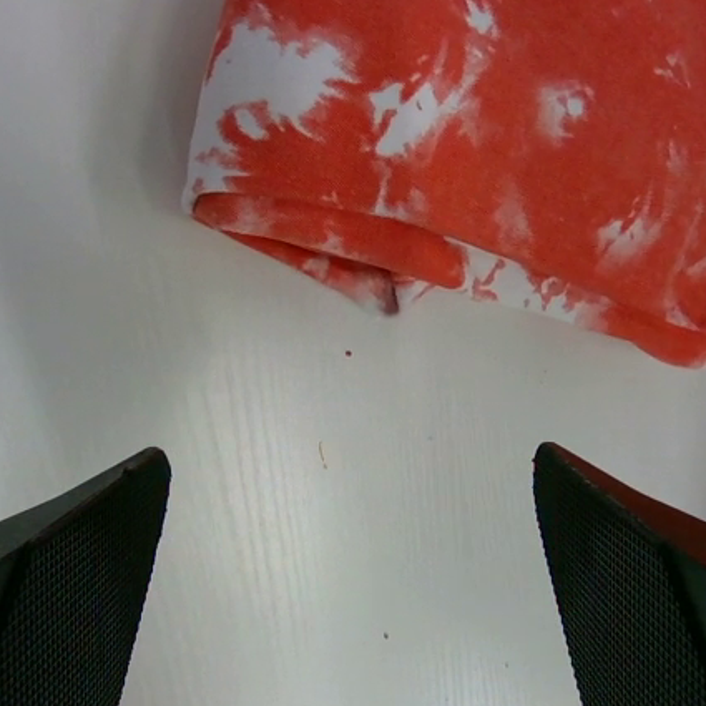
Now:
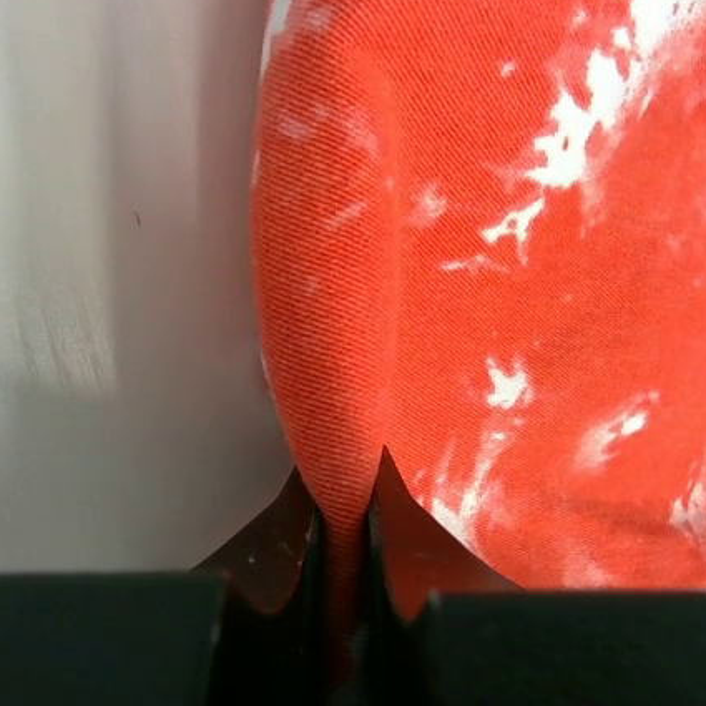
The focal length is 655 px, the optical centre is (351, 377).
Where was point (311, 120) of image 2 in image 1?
out of view
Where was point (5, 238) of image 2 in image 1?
out of view
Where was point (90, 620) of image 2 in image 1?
on the gripper
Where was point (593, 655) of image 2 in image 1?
on the gripper
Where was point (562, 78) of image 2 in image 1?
out of view
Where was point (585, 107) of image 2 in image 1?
out of view
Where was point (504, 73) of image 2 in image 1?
out of view
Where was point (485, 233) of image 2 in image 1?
out of view
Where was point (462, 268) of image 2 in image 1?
out of view
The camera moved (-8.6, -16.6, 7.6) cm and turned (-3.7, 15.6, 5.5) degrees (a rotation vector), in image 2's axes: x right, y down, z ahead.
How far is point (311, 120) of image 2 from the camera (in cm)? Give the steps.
Same point in image 1: out of view, so can't triangulate
Estimated depth ≈ 10.6 cm
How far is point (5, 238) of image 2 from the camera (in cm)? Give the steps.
Same point in image 1: out of view, so can't triangulate
Estimated depth ≈ 10.4 cm
